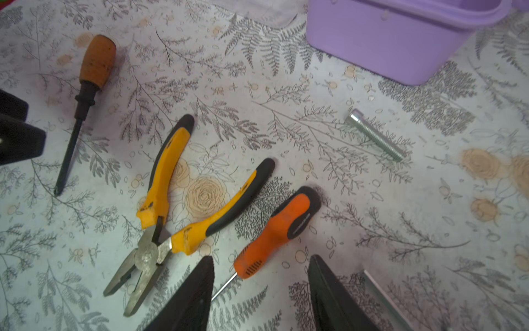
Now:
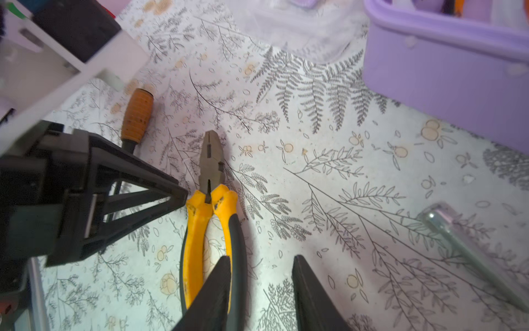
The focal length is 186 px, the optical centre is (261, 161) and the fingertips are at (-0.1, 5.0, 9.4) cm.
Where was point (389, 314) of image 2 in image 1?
[330, 182]
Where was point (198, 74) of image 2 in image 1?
[166, 31]
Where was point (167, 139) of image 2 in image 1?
[135, 85]
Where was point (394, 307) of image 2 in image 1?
[333, 177]
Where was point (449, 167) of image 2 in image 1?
[360, 92]
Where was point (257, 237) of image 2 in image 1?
[232, 152]
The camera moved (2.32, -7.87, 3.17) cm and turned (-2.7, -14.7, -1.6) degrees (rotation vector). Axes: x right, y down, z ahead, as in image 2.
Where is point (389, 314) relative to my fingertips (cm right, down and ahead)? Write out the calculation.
Match in image 1: (330, 182)
Lens distortion: small
Corrected for the turn = (330, 182) rotated by (2.7, 14.7, 1.6) degrees = (390, 178)
Shift in y = 178 - 314 = -136 px
Pixels from centre = 178 - 161 = 17 px
Depth = (focal length · move down - pixels from centre · move ahead) / shift = (186 · (-7.87) - 17 · 3.17) / (-136) = (-1463.82 - 53.89) / (-136) = -1517.71 / (-136) = 11.2 cm
Right of the camera ≈ 7.8 cm
Down from the camera ≈ 8.7 cm
Offset = (right, down, depth) - fingertips = (7.8, 8.7, 11.2) - (-0.1, 5.0, 9.4) = (7.9, 3.7, 1.8) cm
Would closing now pinch that exact spot? no
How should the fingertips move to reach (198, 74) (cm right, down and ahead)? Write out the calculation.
Match in image 1: (166, 31)
Lens distortion: small, but non-square pixels can throw off triangulation
Estimated depth ≈ 24.6 cm
Right of the camera ≈ -8.3 cm
Down from the camera ≈ -10.8 cm
Offset = (right, down, depth) - fingertips = (-8.3, -10.8, 24.6) - (-0.1, 5.0, 9.4) = (-8.2, -15.8, 15.2) cm
Would closing now pinch that exact spot? no
